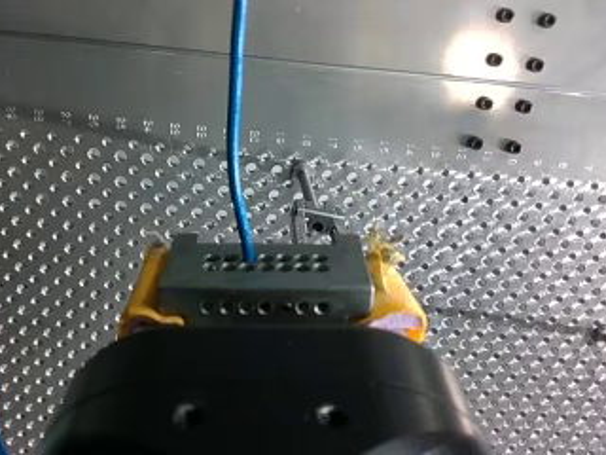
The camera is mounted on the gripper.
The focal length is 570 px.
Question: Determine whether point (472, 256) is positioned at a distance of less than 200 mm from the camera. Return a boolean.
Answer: false

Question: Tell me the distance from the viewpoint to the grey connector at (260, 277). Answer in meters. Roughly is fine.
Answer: approximately 0.12 m

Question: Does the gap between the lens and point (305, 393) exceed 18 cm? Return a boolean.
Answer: false

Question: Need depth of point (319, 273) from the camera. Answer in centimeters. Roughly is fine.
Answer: approximately 12 cm

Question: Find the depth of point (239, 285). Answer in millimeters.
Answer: approximately 117 mm

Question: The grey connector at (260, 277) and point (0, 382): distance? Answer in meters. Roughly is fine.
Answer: approximately 0.47 m

